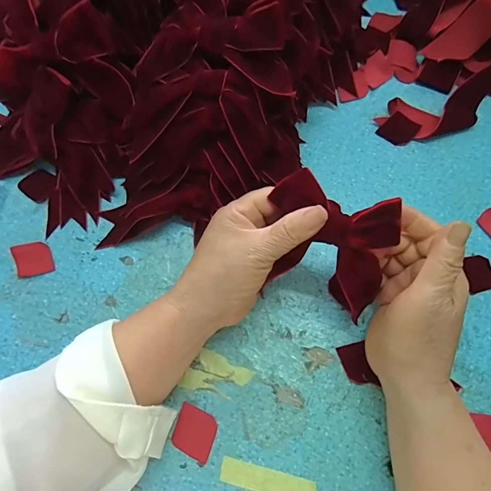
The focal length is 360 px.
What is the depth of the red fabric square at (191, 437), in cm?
29.4
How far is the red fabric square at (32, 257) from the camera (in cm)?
34.2
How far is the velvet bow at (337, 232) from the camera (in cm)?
28.4
